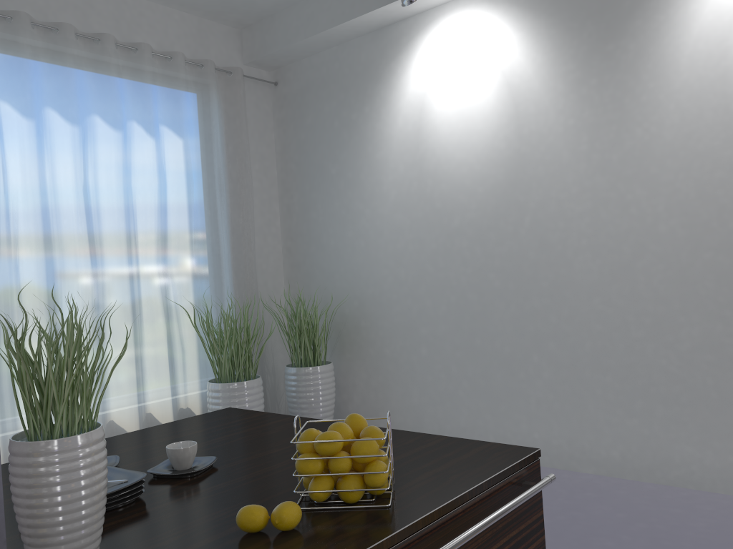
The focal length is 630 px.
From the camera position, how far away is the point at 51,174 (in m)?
4.11

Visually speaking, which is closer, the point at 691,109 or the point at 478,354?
the point at 691,109

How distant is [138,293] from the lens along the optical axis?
4.53 m

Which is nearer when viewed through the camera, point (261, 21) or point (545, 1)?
point (545, 1)

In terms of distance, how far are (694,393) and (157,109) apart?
4.06 metres

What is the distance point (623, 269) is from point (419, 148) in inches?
67.1

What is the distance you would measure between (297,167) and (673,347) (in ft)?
10.8

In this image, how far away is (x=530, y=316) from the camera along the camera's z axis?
4.16 meters

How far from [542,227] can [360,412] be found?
2138 millimetres

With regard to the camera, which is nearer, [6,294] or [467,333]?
[6,294]

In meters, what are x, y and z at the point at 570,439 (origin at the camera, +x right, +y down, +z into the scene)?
(1.29, 1.04, 4.02)

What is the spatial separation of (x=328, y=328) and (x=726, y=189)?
2881mm

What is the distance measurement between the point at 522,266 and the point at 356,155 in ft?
5.52

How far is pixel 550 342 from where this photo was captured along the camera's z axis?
4076 millimetres

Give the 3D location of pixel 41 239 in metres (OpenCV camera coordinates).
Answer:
(-2.04, -0.22, 3.98)

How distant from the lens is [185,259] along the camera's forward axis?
480cm

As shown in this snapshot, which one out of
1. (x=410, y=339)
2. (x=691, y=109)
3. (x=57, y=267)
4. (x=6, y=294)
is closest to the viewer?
(x=691, y=109)

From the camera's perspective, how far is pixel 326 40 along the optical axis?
5012 millimetres

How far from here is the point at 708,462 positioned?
351 cm

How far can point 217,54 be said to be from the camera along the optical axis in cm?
524

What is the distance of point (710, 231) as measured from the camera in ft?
11.3

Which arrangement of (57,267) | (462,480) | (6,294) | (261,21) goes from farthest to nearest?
1. (261,21)
2. (57,267)
3. (6,294)
4. (462,480)

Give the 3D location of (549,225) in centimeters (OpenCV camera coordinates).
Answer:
(117, -31, 405)
